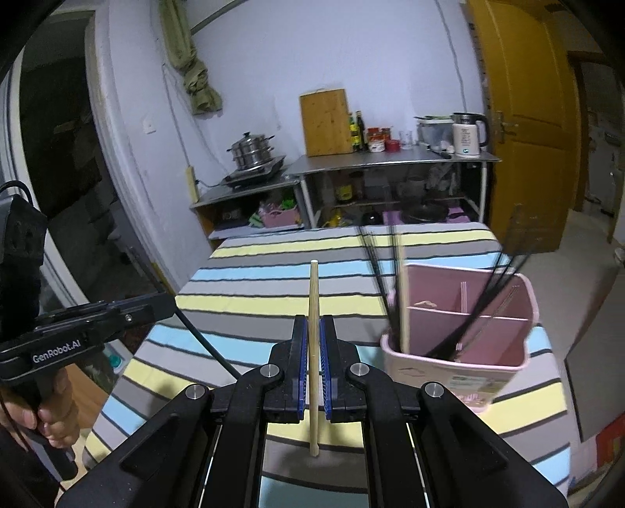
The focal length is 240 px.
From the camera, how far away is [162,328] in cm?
44.2

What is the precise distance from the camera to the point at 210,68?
4.018 feet

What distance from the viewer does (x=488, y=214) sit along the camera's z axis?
1191mm

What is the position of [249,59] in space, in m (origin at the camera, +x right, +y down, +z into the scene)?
(-0.423, -1.402, 1.182)

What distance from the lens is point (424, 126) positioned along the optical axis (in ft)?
3.76

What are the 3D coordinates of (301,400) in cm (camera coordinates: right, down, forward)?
(-0.3, 4.4, 6.8)

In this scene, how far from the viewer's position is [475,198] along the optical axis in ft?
3.94

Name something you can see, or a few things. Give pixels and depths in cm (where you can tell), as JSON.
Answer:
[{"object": "stacked steamer pot", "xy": [252, 151], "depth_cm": 128.9}, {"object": "wooden chopstick", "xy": [313, 297]}, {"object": "white kettle", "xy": [467, 135], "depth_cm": 87.6}, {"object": "pink utensil holder", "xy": [461, 344], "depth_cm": 18.4}, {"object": "wooden cutting board", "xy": [326, 121], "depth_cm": 134.6}]

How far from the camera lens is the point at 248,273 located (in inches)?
21.59

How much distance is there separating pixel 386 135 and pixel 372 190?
37.7 centimetres

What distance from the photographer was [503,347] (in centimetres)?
17.8

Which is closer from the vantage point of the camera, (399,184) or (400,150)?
(400,150)

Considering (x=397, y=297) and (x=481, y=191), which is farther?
(x=481, y=191)

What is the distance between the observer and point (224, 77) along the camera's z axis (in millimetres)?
1271

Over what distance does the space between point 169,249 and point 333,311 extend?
4.120ft

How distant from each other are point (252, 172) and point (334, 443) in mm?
1319

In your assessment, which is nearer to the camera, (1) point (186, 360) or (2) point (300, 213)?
(1) point (186, 360)

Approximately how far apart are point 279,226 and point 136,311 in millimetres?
1268
